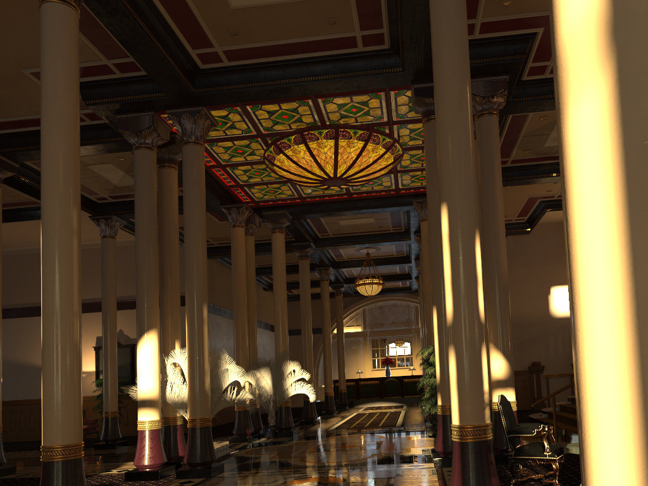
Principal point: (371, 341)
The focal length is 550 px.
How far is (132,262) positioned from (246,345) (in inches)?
264

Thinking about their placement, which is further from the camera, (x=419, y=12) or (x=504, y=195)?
(x=504, y=195)

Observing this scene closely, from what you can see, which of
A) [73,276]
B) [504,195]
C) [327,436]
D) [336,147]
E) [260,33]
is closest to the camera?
[73,276]

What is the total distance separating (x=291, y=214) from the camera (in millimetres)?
14925

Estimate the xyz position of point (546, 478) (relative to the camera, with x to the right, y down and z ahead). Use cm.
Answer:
(228, 173, 692)

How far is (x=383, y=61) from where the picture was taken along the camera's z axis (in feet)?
26.9

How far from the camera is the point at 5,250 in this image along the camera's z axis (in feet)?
59.5

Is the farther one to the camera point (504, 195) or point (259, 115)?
point (504, 195)

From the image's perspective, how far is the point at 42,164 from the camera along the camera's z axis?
5.44 m

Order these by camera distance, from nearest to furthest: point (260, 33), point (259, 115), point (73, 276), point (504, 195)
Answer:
point (73, 276)
point (260, 33)
point (259, 115)
point (504, 195)

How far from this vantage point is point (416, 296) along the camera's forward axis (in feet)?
98.9

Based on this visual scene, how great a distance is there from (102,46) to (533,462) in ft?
26.3

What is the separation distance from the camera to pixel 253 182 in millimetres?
13089

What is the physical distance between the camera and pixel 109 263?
14013 mm

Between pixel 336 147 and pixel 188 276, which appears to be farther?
pixel 336 147

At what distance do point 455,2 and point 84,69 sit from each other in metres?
5.95

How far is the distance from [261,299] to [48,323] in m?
21.1

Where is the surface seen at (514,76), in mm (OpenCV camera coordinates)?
(2210, -4079, 8496)

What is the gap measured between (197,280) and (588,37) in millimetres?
8405

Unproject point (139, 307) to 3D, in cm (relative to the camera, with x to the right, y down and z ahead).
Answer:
(-366, -53, 882)

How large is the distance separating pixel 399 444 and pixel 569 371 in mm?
9688

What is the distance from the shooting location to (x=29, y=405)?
17739 mm

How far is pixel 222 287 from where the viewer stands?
2090 centimetres
